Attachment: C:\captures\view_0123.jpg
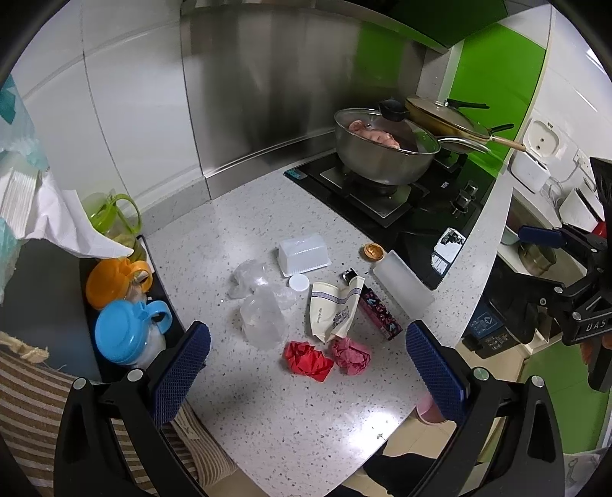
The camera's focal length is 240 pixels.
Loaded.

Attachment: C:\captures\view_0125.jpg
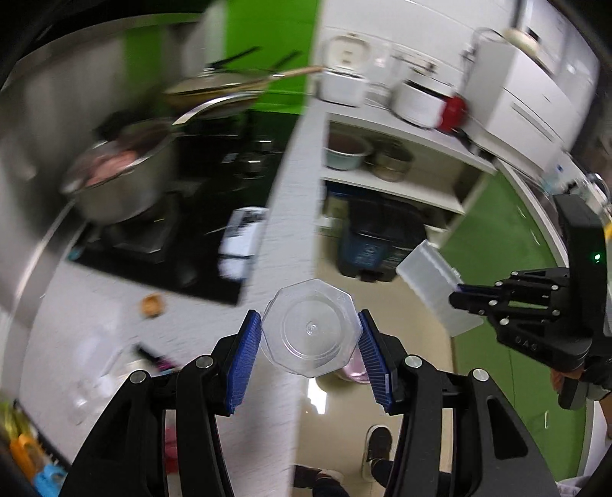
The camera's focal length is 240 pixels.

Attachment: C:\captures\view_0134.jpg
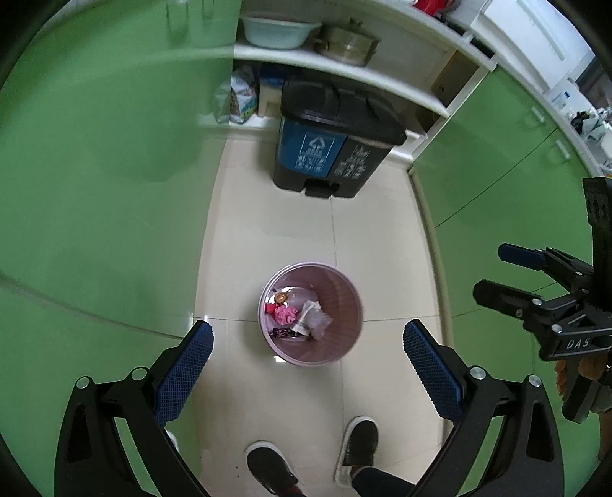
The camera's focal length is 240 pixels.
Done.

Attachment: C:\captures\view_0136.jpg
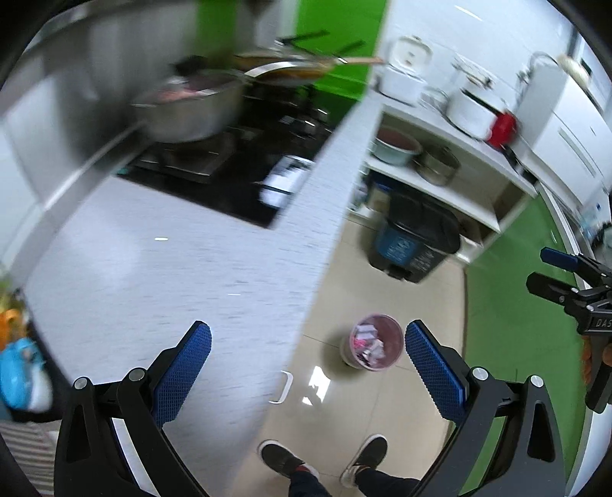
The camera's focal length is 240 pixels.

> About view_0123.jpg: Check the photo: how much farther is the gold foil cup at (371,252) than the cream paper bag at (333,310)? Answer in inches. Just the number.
3.0
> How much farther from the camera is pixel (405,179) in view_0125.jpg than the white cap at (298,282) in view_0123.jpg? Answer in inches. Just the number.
34.2
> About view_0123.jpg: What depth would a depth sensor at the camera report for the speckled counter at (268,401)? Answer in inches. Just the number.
10.3
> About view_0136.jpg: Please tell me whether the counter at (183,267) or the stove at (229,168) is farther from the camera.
stove
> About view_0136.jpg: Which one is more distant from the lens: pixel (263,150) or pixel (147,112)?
pixel (263,150)
